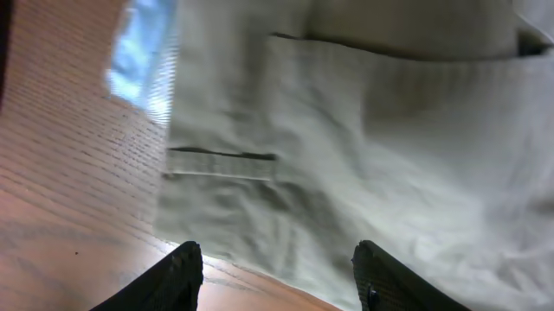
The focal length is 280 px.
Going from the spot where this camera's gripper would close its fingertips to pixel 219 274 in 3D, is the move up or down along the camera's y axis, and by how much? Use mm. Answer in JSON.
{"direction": "down", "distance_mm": 56}

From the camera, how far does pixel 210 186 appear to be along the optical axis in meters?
0.183

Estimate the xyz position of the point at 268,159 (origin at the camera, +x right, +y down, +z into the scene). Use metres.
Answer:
(-0.007, 0.002, 0.179)

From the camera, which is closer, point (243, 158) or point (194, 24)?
point (194, 24)

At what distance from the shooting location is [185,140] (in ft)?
0.558

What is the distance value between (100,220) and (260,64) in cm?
14.8

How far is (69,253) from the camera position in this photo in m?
0.197

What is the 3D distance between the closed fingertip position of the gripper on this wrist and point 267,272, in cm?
12.8

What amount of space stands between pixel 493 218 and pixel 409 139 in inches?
3.68

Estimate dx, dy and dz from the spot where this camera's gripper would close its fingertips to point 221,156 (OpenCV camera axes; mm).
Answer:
(-35, -33, 80)

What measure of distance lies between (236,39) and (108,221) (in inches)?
5.78

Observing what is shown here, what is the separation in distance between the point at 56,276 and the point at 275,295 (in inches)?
6.44

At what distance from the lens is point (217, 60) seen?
15.4 centimetres

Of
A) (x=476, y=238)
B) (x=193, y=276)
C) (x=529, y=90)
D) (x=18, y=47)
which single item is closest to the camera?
(x=193, y=276)

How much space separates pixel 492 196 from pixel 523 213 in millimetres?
31

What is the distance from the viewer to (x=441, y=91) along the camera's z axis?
16.4 cm

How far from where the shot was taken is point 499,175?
0.608 feet

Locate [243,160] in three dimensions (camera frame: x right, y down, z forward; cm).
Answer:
(-2.2, 0.3, 17.8)

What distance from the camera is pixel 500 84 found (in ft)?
0.534

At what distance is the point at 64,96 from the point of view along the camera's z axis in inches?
6.12

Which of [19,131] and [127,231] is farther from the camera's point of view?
[127,231]

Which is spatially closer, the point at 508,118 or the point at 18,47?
the point at 18,47

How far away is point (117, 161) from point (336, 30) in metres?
0.150

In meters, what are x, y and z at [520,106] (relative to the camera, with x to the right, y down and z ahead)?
(0.147, -0.030, 0.169)

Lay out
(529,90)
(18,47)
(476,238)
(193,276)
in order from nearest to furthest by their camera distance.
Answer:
(193,276) < (18,47) < (529,90) < (476,238)

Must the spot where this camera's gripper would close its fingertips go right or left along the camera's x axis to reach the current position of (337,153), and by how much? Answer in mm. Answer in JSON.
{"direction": "right", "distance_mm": 37}

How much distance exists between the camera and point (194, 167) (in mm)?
177
